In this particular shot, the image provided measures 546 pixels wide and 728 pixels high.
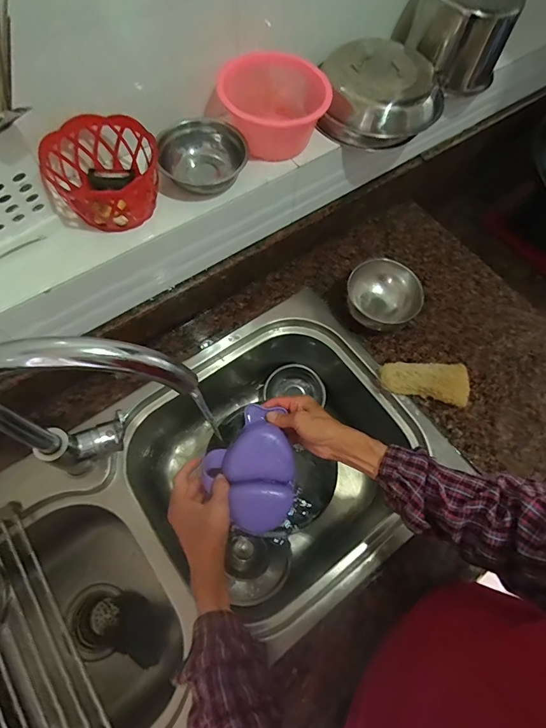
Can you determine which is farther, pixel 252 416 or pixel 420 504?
pixel 252 416

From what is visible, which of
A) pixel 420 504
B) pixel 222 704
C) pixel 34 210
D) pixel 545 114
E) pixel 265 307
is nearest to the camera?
pixel 222 704

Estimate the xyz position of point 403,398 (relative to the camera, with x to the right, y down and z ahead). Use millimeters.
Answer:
(215, 57, 644)

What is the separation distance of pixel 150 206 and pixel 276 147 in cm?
19.3

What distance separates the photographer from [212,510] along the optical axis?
453 mm

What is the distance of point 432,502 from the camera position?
1.388 feet

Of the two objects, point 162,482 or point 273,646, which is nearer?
point 273,646

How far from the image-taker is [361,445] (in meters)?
0.474

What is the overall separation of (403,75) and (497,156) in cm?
40.9

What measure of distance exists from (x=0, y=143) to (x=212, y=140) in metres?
0.256

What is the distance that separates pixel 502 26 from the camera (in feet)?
1.923

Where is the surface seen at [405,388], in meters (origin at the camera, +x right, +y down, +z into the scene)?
(0.213, 0.040, 0.633)

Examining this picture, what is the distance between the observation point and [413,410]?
25.07 inches

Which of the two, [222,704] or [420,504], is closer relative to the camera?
[222,704]

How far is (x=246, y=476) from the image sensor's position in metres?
0.498

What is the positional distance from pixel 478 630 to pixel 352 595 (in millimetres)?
197

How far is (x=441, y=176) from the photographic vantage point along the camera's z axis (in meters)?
0.961

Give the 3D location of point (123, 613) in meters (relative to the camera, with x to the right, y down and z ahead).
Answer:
(-0.238, 0.398, 0.626)

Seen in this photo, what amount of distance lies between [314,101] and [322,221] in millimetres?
183

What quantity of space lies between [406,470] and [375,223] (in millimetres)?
528

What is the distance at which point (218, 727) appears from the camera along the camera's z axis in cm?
31.1

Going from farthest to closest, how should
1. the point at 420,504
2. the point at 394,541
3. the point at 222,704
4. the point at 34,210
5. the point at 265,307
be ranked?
the point at 265,307 → the point at 394,541 → the point at 34,210 → the point at 420,504 → the point at 222,704

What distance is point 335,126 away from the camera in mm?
584
